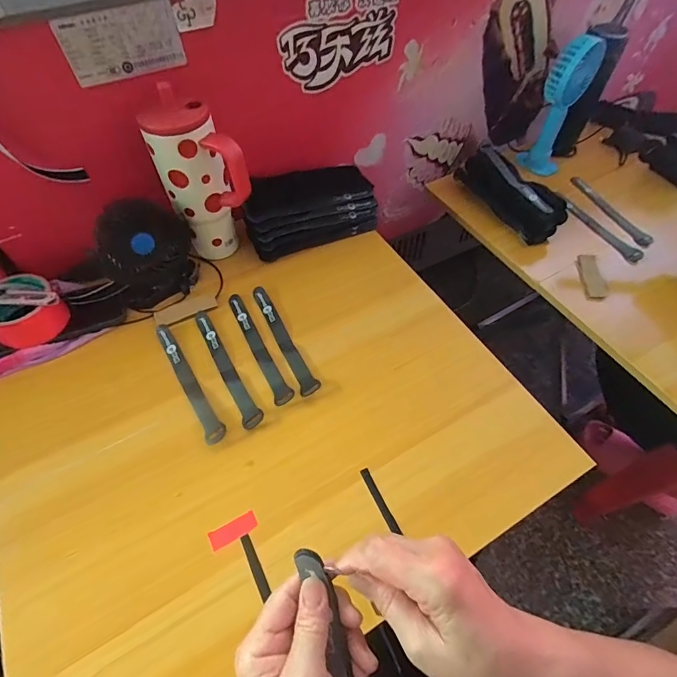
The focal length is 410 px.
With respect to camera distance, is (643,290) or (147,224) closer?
(147,224)

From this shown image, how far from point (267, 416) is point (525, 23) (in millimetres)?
743

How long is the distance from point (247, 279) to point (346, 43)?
1.170 ft

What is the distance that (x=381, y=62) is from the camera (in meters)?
0.61

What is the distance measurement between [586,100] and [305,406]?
2.444 feet

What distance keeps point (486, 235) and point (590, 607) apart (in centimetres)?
81.5

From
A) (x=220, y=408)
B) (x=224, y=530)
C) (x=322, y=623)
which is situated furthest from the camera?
(x=220, y=408)

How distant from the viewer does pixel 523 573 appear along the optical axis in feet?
2.89

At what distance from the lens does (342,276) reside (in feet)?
2.01

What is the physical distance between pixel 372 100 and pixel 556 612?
3.467ft

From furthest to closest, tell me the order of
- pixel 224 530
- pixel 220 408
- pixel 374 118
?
1. pixel 374 118
2. pixel 220 408
3. pixel 224 530

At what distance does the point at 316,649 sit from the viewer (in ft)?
0.81

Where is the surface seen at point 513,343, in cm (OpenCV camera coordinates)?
(53.3, 1.5, 123.8)

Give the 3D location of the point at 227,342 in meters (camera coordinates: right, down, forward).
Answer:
(-0.151, 0.006, 0.549)

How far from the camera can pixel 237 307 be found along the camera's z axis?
582 millimetres

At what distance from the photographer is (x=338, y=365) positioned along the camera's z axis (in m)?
0.52

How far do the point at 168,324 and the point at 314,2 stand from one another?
45.2 centimetres

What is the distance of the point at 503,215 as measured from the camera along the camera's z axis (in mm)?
718

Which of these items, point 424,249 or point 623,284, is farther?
point 424,249

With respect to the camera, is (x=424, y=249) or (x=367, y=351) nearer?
(x=367, y=351)

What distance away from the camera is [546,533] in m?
0.94

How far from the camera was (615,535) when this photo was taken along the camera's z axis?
3.117 feet

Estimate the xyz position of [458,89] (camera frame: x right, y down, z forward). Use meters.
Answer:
(0.211, -0.438, 0.714)
